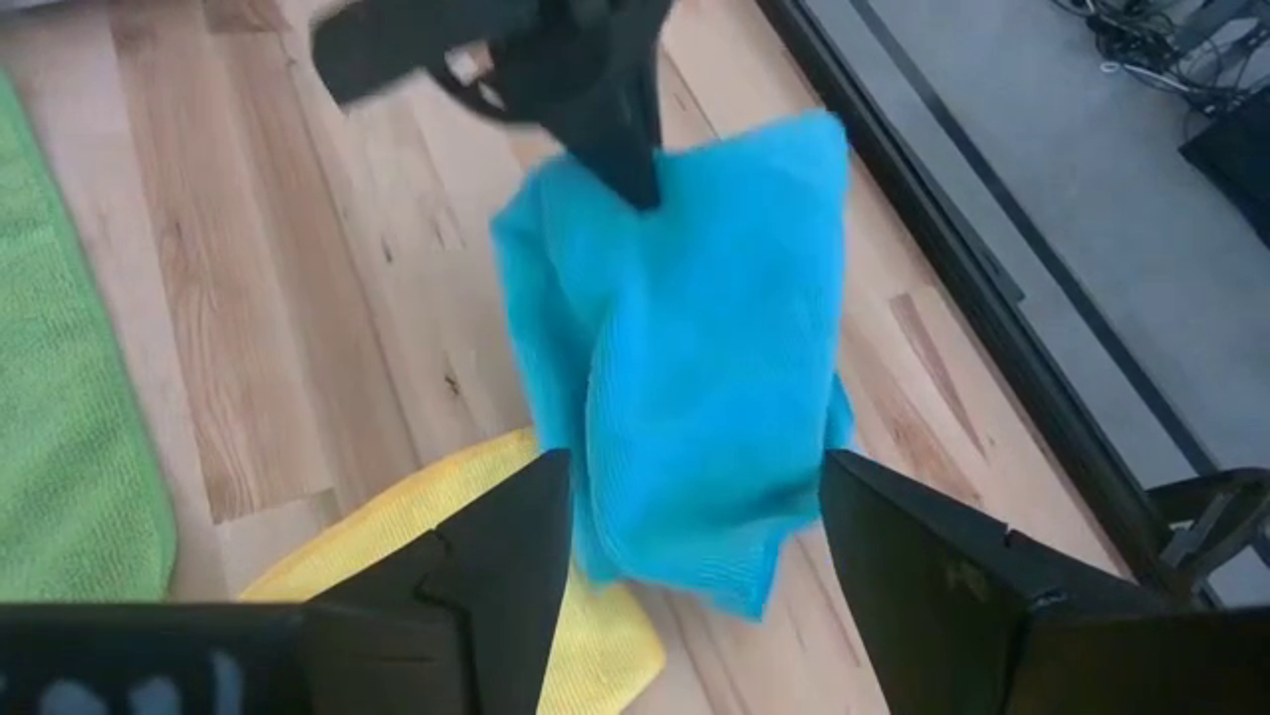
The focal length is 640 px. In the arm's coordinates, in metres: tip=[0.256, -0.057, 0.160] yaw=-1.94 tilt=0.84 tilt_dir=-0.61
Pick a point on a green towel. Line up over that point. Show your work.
Green towel: pixel (86, 509)
Where the gripper would land: (555, 585)
Offset right in the picture ≈ -0.175 m
Offset up in the picture ≈ 0.021 m
Picture right, in the arm's axes = (cos(yaw), sin(yaw)) = (cos(-1.94), sin(-1.94)) = (-0.361, -0.933)
Picture up, in the arm's axes = (-sin(yaw), cos(yaw)) = (0.933, -0.361)
Move = offset right × picture right + offset up × picture up = -0.175 × (-0.361, -0.933) + 0.021 × (0.933, -0.361) = (0.083, 0.156) m
New position = tip + move = (0.256, -0.057) + (0.083, 0.156) = (0.339, 0.099) m
Distance to move = √(0.083² + 0.156²) = 0.177 m
Lined up to begin with (within 0.02 m)? 0.177 ≥ 0.02, so no
